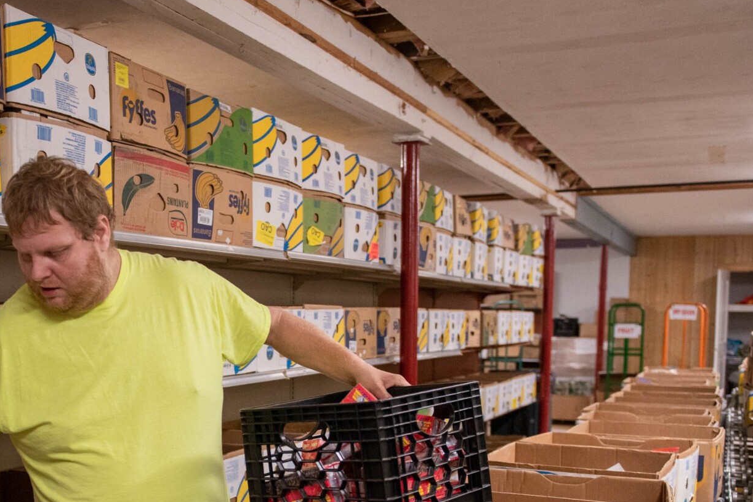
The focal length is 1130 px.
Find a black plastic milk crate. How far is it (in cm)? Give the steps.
Position in the image: (367, 472)
Endpoints: (249, 484), (485, 459)
Span in pixels = √((485 − 249)² + (484 − 459)²) = 237 px
Real span ≈ 44.2 cm
Depth = focal length × real span ÷ span in pixels = 1130 × 44.2 ÷ 237 = 210.7 cm
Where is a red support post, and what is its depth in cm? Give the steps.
Position in the image: (410, 256)
Endpoints: (407, 379), (410, 140)
Span in pixels = √((410 − 407)² + (379 − 140)²) = 239 px
Real span ≈ 96.7 cm
Depth = focal length × real span ÷ span in pixels = 1130 × 96.7 ÷ 239 = 457.2 cm
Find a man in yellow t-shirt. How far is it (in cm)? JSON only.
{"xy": [108, 414], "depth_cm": 213.2}
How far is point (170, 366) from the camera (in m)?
2.171
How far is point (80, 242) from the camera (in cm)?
206.7
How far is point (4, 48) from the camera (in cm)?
251.3
